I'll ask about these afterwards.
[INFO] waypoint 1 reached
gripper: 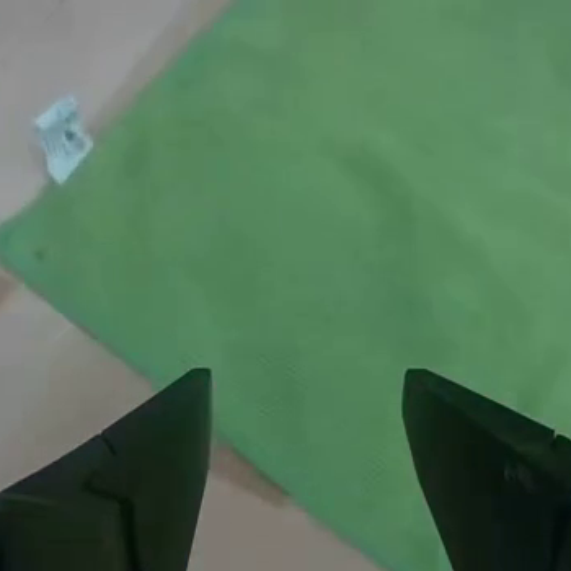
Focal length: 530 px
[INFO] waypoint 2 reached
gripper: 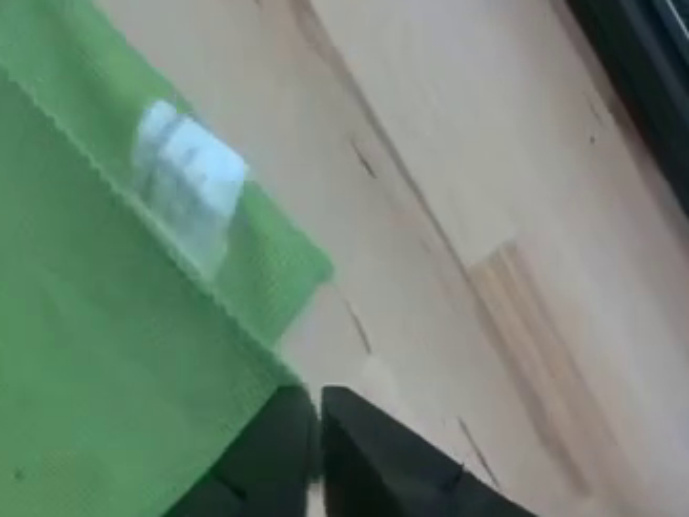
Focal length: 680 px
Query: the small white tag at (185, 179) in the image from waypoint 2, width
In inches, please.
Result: 1.7 in.
